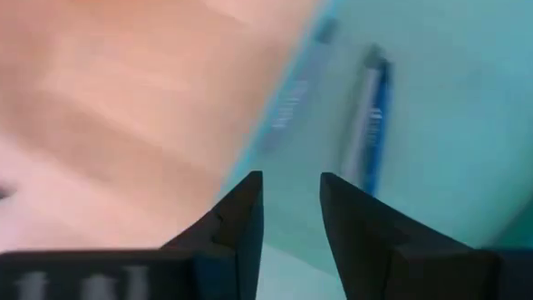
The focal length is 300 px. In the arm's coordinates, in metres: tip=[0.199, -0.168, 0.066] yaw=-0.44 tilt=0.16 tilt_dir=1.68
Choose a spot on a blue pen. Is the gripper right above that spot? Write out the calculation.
Blue pen: pixel (371, 122)
Going straight down, the gripper lands at: (291, 135)
Error right in the image ≈ 0.050 m
Error up in the image ≈ 0.009 m
Image right, in the arm's axes = (cos(yaw), sin(yaw)) = (cos(-0.44), sin(-0.44)) = (0.905, -0.426)
Image up, in the arm's axes = (-sin(yaw), cos(yaw)) = (0.426, 0.905)
Move = error right * image right + error up * image up = 0.050 * (0.905, -0.426) + 0.009 * (0.426, 0.905) = (0.049, -0.013) m
Target = tip + move = (0.199, -0.168) + (0.049, -0.013) = (0.248, -0.181) m
Distance to move = sqrt(0.049^2 + (-0.013)^2) = 0.051 m
Lined up (within 0.02 m)? 0.051 >= 0.02, so no
